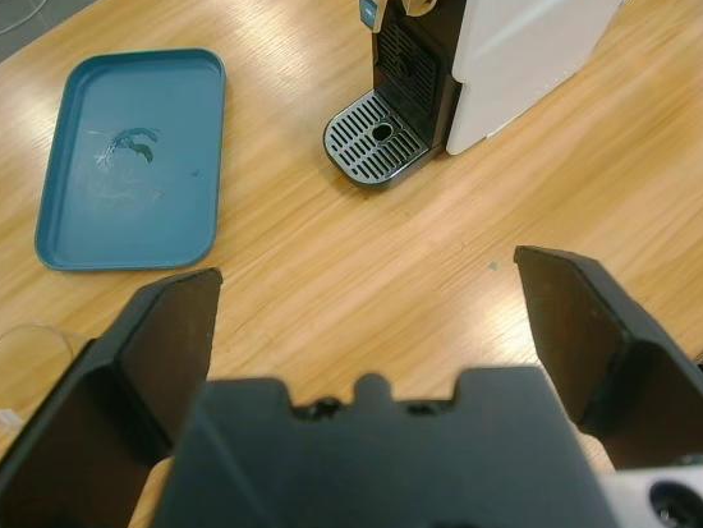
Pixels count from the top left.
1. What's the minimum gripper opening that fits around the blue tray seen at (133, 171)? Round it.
About 0.17 m, judging by the image.
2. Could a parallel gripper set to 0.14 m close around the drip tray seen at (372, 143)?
Yes.
